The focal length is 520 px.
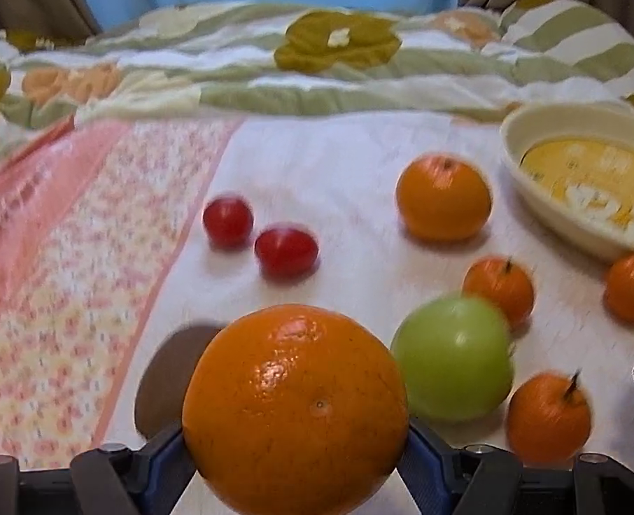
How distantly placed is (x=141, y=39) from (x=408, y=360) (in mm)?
1253

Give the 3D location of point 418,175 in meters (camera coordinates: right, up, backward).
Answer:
(0.059, 0.048, -0.299)

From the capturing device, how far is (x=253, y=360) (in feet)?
0.392

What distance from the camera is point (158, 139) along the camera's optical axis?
43.5 cm

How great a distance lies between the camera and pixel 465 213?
0.290 m

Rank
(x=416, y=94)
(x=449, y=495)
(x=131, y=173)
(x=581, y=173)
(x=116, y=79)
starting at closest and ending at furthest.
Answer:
(x=449, y=495), (x=581, y=173), (x=131, y=173), (x=416, y=94), (x=116, y=79)

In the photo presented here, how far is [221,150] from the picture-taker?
40.6cm

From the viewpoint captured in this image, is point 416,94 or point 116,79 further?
point 116,79

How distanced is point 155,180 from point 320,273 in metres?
0.171

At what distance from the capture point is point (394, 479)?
7.88 inches

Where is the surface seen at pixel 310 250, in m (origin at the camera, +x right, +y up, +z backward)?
(-0.004, 0.004, -0.289)

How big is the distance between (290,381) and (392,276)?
18.2cm

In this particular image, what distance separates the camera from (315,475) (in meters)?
0.110

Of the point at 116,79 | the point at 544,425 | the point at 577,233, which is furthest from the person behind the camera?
the point at 116,79

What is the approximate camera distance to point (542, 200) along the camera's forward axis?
0.286 metres

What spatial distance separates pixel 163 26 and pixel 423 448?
134.1 cm

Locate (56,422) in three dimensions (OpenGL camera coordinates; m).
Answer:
(-0.129, -0.079, -0.226)

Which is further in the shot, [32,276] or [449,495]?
[32,276]

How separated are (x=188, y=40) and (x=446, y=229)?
105.3 cm

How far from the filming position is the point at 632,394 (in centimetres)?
22.0

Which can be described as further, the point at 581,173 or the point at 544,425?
the point at 581,173

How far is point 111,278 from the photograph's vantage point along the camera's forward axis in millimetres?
302

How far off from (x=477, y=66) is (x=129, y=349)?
2.654ft
